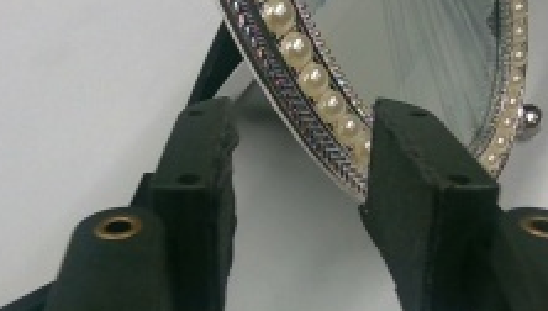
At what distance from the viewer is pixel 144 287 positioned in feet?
0.211

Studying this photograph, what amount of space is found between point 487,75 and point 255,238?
0.094m

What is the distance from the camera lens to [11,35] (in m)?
0.298

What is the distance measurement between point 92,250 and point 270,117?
161 mm

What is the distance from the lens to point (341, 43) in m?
0.124

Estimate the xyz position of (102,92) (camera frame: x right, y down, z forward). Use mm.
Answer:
(-81, -30, 254)

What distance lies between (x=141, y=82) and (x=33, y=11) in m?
0.110

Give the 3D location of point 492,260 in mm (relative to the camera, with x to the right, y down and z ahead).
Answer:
(31, 15, 76)

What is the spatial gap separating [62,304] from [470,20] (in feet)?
0.483

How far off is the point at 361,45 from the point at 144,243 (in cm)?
8.1

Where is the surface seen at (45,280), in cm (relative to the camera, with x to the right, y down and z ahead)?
(-8.2, 4.5, 19.0)

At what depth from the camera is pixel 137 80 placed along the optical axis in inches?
10.06

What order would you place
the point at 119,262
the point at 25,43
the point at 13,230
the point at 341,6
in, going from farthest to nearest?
the point at 25,43 → the point at 13,230 → the point at 341,6 → the point at 119,262

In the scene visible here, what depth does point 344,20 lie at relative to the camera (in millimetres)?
130

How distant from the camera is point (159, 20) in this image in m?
0.285

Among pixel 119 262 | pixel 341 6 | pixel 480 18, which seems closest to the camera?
pixel 119 262

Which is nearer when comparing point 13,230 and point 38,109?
point 13,230

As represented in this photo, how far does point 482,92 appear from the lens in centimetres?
17.0

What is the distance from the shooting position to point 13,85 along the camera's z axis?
26.8cm

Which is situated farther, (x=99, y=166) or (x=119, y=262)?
(x=99, y=166)

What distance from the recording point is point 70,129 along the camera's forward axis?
9.46 inches

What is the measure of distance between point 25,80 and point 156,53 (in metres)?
0.068
